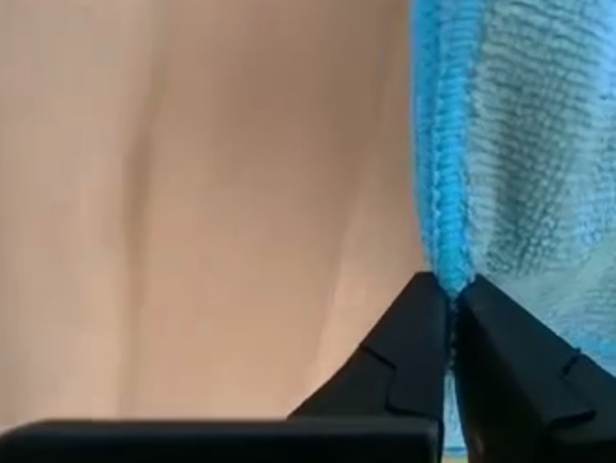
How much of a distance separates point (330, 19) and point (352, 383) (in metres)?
0.081

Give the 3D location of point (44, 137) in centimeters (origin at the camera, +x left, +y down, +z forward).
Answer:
(5.6, -2.1, 13.9)

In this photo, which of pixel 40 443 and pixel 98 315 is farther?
pixel 98 315

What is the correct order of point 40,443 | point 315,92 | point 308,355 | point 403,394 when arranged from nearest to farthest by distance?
point 40,443, point 403,394, point 315,92, point 308,355

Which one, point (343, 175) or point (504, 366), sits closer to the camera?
point (504, 366)

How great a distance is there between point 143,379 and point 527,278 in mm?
99

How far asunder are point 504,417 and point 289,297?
0.080 metres

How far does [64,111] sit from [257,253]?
2.02 inches

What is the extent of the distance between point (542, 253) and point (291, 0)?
7.4cm

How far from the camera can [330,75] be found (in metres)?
0.126

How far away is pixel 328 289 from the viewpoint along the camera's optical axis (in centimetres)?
14.7

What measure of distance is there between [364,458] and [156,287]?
0.403 feet

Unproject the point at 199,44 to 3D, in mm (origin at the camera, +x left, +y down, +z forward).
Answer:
(22, -39, 127)

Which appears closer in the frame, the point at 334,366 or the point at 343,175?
the point at 343,175

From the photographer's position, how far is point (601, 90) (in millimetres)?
113

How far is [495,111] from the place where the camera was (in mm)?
116

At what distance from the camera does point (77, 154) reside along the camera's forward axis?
0.140 metres

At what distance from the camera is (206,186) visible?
140 mm

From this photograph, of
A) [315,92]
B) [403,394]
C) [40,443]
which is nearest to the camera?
[40,443]

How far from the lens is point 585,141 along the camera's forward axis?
0.381 ft

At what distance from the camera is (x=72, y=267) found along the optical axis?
15.2cm

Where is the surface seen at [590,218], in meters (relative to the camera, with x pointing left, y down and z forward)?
(-0.060, -0.003, 0.122)

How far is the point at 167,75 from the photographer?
131mm
